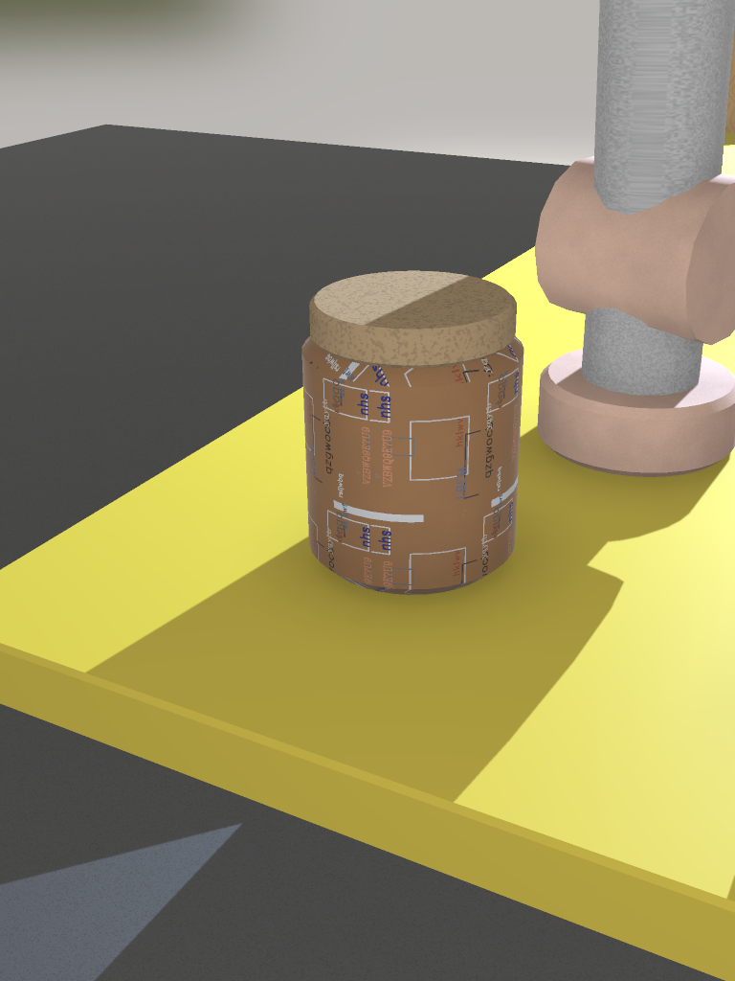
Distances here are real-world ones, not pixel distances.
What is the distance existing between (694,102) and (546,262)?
0.322 ft

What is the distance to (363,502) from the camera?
46.0 cm

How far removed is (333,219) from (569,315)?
11.973 feet

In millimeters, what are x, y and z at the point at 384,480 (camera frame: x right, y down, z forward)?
(6, -4, 452)

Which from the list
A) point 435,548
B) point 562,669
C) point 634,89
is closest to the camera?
point 562,669

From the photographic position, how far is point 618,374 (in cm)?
57.4

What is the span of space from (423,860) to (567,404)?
0.26 meters

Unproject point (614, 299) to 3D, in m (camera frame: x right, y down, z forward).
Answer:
(0.114, -0.088, 0.555)

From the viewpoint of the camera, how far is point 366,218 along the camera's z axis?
171.01 inches

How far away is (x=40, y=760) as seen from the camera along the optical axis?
1.61m

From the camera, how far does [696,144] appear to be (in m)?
0.52

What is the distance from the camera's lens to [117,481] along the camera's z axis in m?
2.38

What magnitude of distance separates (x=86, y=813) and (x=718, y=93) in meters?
1.25

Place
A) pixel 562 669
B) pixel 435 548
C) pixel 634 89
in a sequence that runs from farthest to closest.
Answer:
pixel 634 89 > pixel 435 548 > pixel 562 669

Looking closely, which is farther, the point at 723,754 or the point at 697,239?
the point at 697,239

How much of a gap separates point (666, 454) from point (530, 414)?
0.327 feet

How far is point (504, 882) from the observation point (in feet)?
1.21

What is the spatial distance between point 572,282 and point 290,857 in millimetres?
1038

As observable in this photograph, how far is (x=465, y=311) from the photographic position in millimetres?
447

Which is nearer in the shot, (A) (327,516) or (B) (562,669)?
(B) (562,669)

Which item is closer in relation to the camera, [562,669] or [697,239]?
[562,669]

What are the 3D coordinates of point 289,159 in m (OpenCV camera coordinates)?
(-0.348, -1.473, 5.374)

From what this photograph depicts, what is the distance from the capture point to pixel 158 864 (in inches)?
56.28
